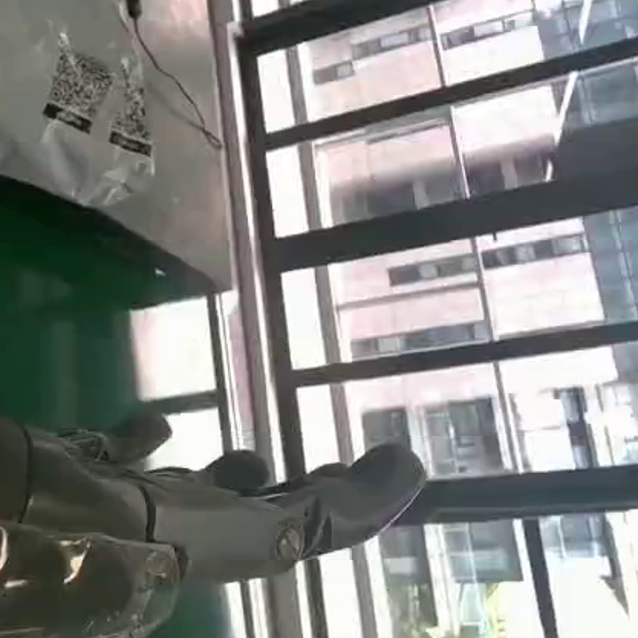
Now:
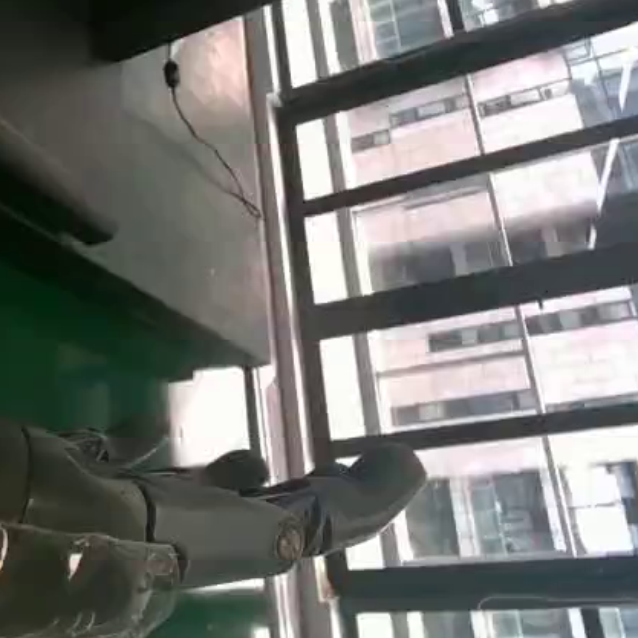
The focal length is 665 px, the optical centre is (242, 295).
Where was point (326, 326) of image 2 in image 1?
[287, 259]
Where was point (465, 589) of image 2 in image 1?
[419, 508]
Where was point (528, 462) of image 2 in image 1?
[481, 390]
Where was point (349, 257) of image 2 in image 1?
[310, 191]
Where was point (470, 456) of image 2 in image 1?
[426, 385]
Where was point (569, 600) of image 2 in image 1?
[515, 513]
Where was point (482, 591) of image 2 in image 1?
[435, 508]
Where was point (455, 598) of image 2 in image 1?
[410, 516]
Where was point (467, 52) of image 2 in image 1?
out of view
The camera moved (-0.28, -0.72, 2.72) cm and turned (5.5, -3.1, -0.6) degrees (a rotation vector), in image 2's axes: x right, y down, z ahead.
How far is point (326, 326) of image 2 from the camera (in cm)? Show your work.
Same point in image 1: (287, 259)
Lens distortion: small
Without the rotation = (287, 259) rotated by (-5.5, 3.1, 0.6) degrees = (323, 324)
Disparity in x = 323 − 326 = -3 px, too small to triangulate
Estimated depth ≈ 311.2 cm
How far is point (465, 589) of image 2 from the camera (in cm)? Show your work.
Same point in image 1: (419, 508)
Lens distortion: small
Without the rotation = (419, 508) rotated by (-5.5, 3.1, 0.6) degrees = (463, 587)
Disparity in x = 463 − 465 = -2 px, too small to triangulate
Estimated depth ≈ 262.3 cm
